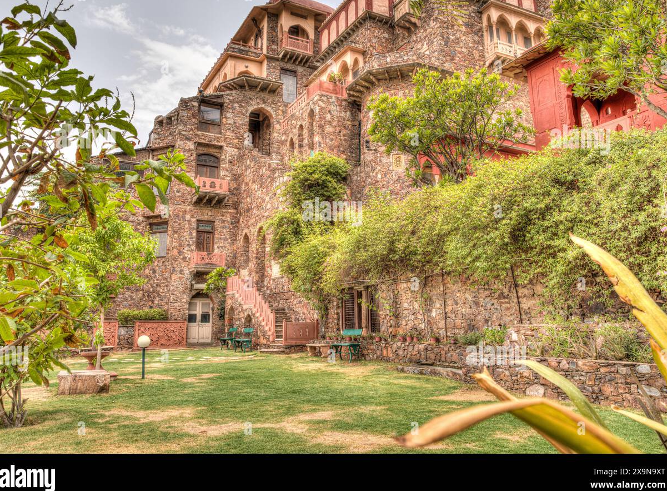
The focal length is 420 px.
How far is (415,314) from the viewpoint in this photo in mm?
12743

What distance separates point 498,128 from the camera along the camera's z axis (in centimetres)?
1414

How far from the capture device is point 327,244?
611 inches

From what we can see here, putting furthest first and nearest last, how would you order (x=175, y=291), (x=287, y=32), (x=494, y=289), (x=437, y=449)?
(x=287, y=32) → (x=175, y=291) → (x=494, y=289) → (x=437, y=449)

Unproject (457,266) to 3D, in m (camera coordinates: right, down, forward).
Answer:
(3.04, 0.50, 10.42)

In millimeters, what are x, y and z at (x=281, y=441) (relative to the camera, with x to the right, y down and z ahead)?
(-575, 2147, 4686)

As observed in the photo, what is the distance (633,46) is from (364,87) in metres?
13.5

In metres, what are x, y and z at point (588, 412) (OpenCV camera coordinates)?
(0.53, 0.35, 0.89)

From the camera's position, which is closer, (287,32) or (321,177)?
(321,177)

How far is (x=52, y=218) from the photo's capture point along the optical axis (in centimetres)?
246

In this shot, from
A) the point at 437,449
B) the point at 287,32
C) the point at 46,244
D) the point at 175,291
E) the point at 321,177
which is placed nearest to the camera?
the point at 46,244

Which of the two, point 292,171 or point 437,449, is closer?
point 437,449

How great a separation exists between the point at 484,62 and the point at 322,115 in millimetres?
8746

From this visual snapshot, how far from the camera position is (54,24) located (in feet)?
5.25

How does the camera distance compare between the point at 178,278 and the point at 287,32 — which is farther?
the point at 287,32

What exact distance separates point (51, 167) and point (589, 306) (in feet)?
29.9

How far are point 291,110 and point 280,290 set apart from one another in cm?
1071

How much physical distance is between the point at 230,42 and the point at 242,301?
19563mm

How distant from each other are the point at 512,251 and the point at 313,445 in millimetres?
6468

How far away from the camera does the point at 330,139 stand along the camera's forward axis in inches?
813

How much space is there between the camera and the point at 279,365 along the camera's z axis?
41.7ft

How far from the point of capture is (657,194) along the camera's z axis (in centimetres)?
677

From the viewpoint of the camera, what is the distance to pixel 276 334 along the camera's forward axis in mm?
18344
